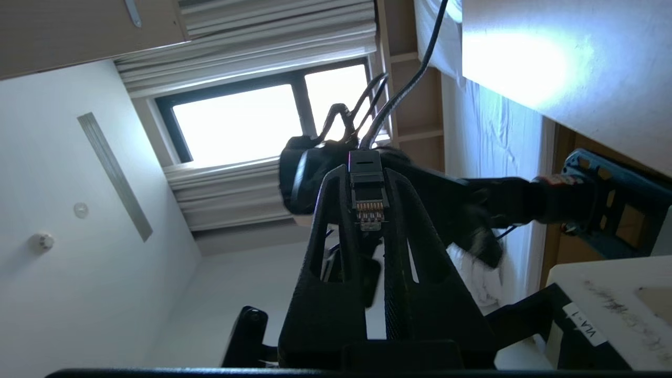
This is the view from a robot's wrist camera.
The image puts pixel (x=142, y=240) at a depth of 2.45 m.
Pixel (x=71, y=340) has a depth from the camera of 1.80 m.
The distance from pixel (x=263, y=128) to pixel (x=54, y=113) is 1.33 m.
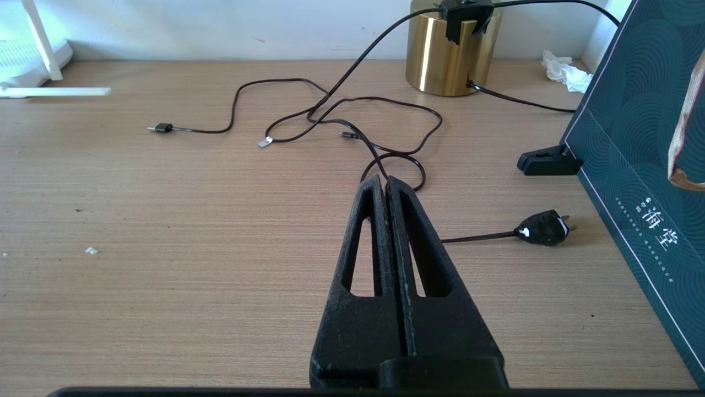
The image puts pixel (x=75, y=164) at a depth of 0.42 m.
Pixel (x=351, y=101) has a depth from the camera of 0.50 m.
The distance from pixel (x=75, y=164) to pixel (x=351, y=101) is 0.35 m.
